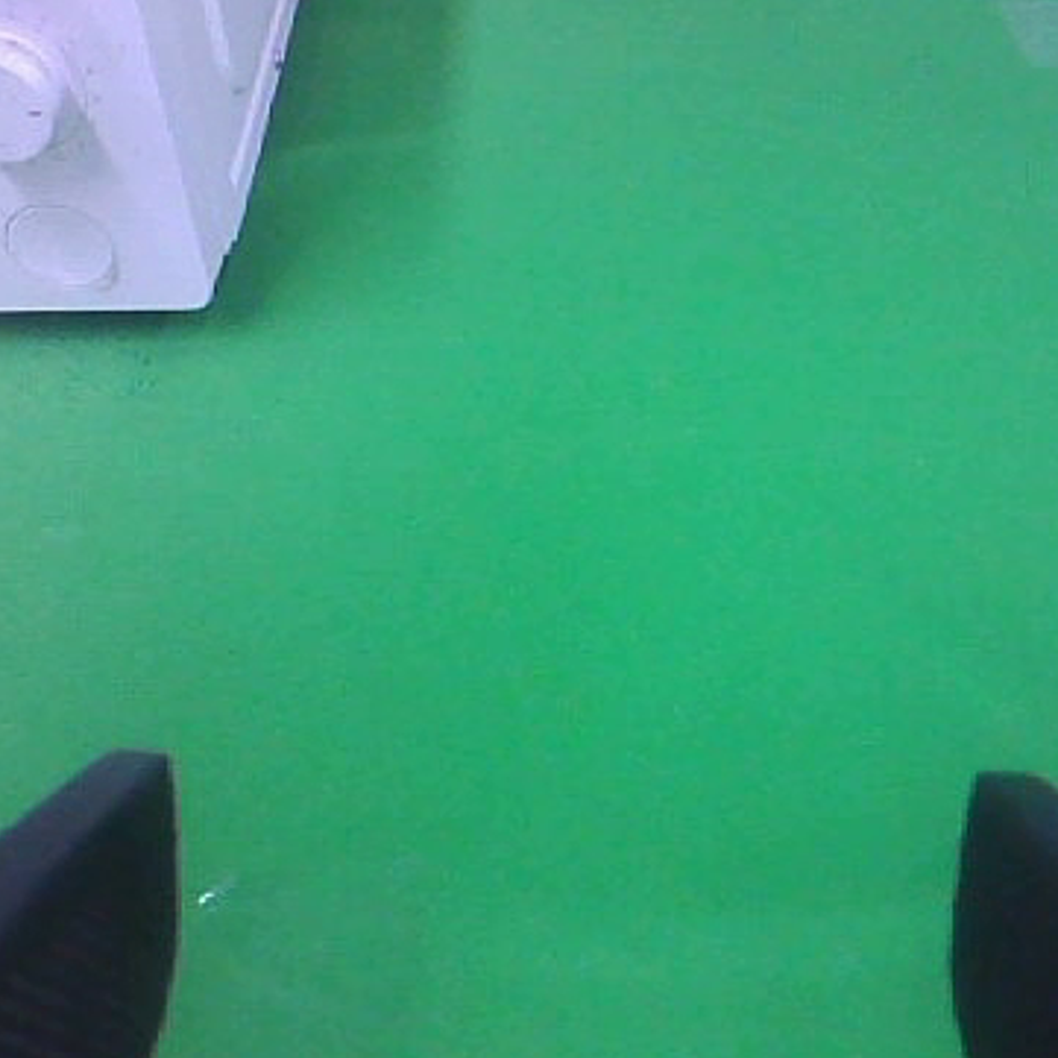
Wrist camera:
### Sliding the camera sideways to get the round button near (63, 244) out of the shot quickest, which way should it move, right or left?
right

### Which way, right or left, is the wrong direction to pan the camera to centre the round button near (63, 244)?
right

